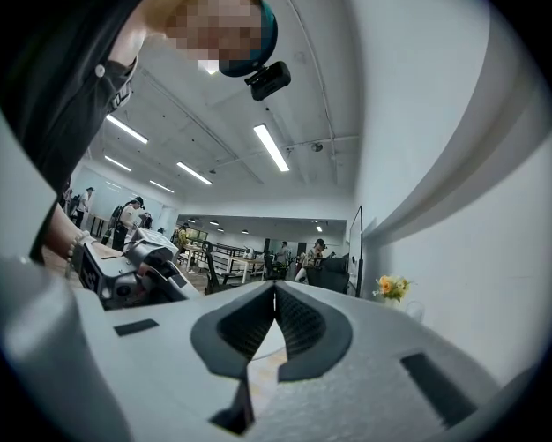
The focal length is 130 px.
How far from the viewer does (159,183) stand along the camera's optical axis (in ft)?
15.679

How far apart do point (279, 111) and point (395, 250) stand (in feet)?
7.873

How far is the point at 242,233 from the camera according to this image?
4843 millimetres

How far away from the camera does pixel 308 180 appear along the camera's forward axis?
3353 mm

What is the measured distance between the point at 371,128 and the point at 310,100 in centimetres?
101.4

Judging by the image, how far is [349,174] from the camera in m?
2.663

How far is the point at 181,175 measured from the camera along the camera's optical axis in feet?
15.692

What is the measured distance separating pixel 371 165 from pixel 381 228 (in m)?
0.715

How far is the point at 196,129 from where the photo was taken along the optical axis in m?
2.412

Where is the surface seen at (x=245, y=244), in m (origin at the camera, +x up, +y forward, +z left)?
(-0.874, 4.735, 1.107)

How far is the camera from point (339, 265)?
4.474 ft

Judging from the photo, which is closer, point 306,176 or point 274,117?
point 274,117

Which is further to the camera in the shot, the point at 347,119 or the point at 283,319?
the point at 347,119

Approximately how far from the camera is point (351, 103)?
1282 mm

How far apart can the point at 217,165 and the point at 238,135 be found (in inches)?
56.90

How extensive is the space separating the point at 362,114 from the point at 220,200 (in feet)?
15.389

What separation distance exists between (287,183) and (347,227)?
2.028 m

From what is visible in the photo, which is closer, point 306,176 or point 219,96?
point 219,96

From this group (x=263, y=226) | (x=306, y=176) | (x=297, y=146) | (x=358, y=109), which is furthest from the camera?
(x=263, y=226)

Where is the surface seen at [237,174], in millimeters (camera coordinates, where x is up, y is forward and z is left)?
(1507, 4034, 1239)

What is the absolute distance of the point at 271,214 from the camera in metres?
3.732

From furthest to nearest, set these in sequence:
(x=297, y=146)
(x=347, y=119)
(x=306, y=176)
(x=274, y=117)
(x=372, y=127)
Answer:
1. (x=306, y=176)
2. (x=297, y=146)
3. (x=274, y=117)
4. (x=347, y=119)
5. (x=372, y=127)

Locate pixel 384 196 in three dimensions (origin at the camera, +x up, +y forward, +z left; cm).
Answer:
(20.2, 93.8, -92.1)
